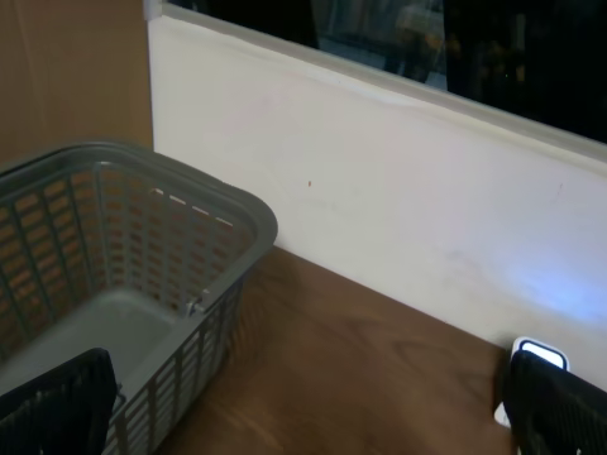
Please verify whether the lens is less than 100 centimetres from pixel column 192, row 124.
yes
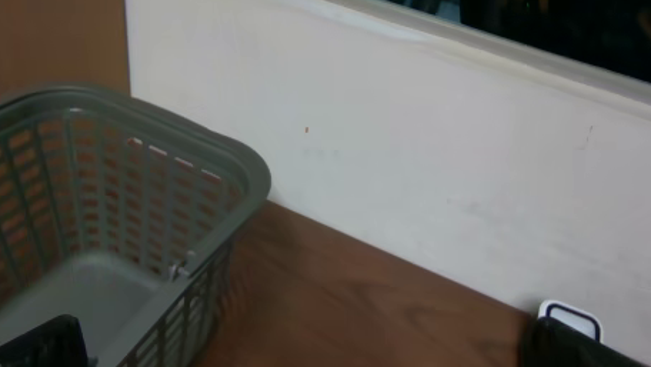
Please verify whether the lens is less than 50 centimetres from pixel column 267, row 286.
no
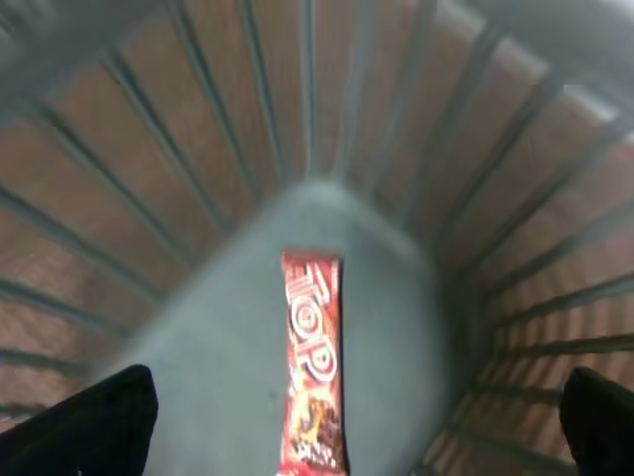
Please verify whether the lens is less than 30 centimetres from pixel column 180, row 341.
no
